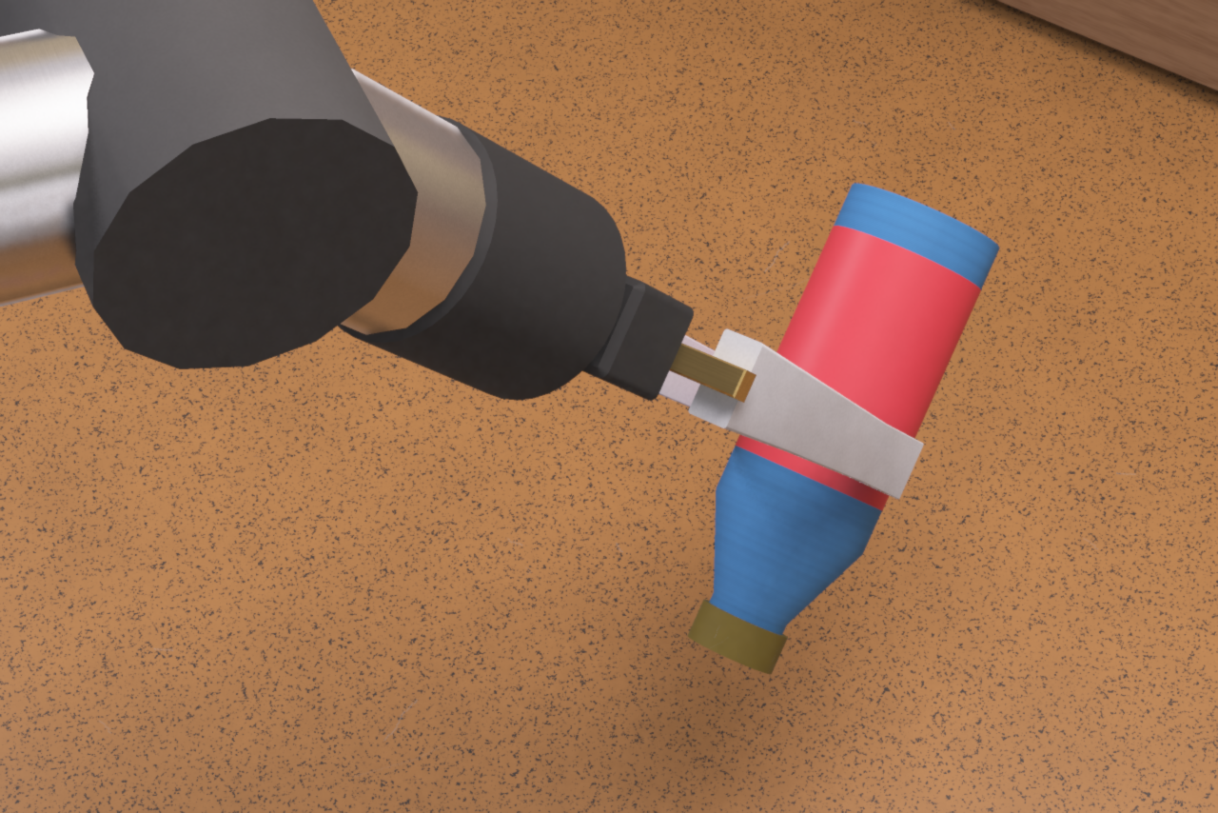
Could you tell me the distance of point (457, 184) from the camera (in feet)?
1.88

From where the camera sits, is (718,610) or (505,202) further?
(718,610)

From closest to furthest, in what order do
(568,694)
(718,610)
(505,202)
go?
(505,202) < (718,610) < (568,694)

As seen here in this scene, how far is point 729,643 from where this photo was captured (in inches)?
29.73

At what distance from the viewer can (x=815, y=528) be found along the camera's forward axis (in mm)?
744

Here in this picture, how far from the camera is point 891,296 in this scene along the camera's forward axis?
2.439 ft

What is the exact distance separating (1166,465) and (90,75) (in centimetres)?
57.4

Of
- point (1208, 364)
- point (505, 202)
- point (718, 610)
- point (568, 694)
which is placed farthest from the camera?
point (1208, 364)

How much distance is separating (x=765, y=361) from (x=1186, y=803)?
0.32 m

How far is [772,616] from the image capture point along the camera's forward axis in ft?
2.49

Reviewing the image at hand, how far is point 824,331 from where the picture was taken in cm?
74.9

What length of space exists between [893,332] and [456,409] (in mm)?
292

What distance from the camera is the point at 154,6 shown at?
51.5 centimetres

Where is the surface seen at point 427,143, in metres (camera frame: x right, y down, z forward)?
(-0.044, -0.063, 0.569)

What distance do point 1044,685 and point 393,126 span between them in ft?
1.45

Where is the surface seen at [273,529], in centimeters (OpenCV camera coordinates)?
(-13.5, 5.0, 95.5)

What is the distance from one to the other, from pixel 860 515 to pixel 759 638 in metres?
0.05

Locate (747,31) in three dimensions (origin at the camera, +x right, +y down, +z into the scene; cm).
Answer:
(6.6, -17.8, 112.5)

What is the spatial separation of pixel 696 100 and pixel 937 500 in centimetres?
24.7

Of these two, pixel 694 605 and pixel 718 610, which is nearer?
pixel 718 610

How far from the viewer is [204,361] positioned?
54.0cm

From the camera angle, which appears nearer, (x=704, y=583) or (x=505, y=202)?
(x=505, y=202)

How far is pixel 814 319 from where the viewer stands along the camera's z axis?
29.66 inches
